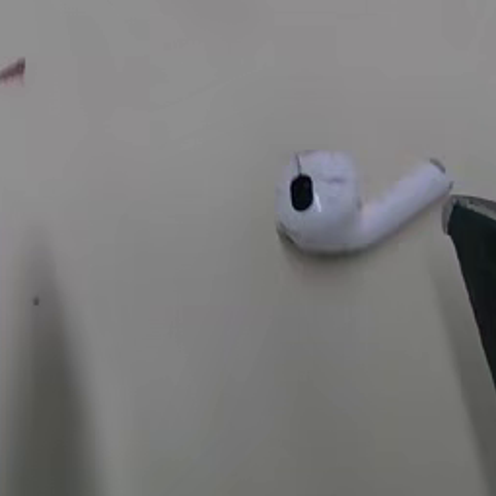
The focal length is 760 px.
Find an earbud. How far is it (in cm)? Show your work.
Pixel: (345, 207)
Opposite edges: (277, 198), (420, 212)
Apparent size = √((420 - 277)² + (212 - 198)²) = 144 px
Actual size ≈ 2.4 cm
Distance = focal length × actual size / apparent size = 760 × 2.4 / 144 = 12.7 cm
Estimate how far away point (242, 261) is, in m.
0.130
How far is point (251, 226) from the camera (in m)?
0.131
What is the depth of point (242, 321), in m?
0.127
